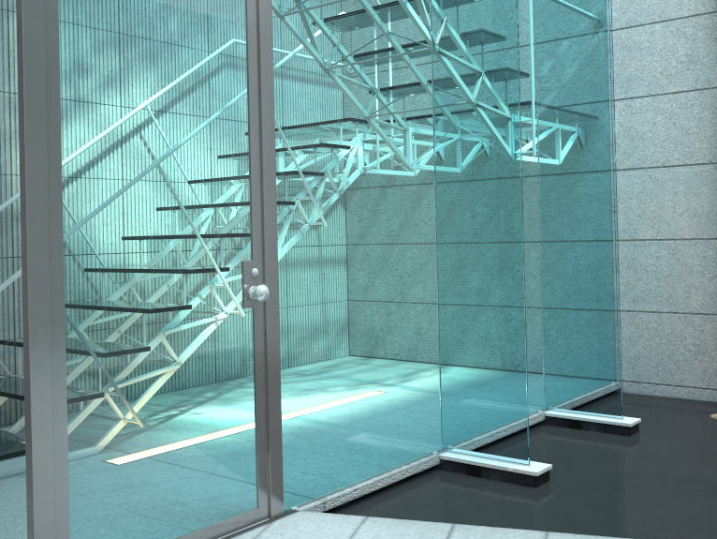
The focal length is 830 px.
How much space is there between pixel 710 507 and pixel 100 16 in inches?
97.0

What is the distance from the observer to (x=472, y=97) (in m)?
3.23

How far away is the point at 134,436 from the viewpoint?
2.20 metres

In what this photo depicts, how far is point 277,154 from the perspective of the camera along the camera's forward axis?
2.62 meters

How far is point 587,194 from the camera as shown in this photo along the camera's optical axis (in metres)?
3.95

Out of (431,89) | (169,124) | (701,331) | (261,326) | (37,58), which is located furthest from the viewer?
(701,331)

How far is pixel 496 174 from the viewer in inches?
125

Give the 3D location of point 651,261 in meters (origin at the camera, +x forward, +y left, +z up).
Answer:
(4.74, -1.64, 0.05)

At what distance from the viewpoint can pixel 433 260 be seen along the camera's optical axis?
3.35 metres

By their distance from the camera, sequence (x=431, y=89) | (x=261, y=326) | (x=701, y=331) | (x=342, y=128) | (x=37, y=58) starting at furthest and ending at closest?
1. (x=701, y=331)
2. (x=431, y=89)
3. (x=342, y=128)
4. (x=261, y=326)
5. (x=37, y=58)

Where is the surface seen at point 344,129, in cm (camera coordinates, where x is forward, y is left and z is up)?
(289, 5, 49)

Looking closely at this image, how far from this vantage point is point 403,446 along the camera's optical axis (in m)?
3.19

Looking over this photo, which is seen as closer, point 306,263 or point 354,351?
point 306,263

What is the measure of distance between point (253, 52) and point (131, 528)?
142 cm

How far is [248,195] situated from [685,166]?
9.81ft

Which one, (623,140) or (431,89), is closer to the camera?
(431,89)

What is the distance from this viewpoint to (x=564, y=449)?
3.63 metres

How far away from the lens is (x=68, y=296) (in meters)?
2.04

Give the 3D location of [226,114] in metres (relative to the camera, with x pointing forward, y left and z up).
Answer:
(2.45, 0.39, 0.46)

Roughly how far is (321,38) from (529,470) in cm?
172

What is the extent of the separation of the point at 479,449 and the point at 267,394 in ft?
3.52

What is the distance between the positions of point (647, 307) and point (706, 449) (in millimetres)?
1293

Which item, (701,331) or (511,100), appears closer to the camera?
(511,100)
